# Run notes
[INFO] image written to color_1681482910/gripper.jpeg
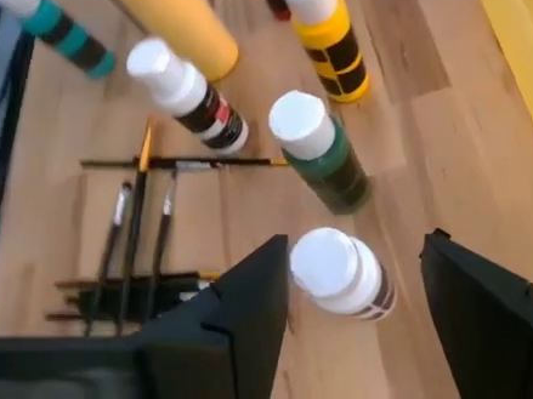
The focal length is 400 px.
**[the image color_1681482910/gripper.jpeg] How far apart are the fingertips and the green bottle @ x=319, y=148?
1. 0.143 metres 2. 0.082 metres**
2

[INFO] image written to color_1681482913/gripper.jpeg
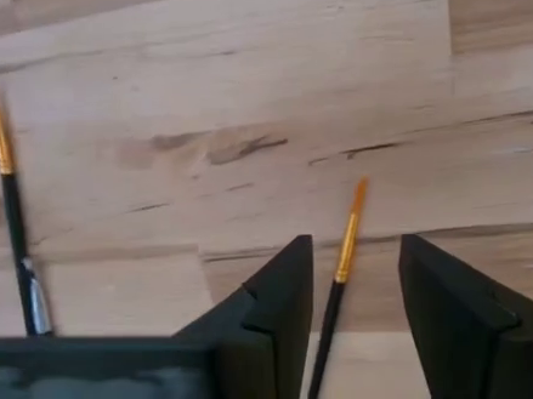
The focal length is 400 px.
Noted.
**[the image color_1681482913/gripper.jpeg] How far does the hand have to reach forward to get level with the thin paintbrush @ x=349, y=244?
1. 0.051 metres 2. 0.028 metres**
2

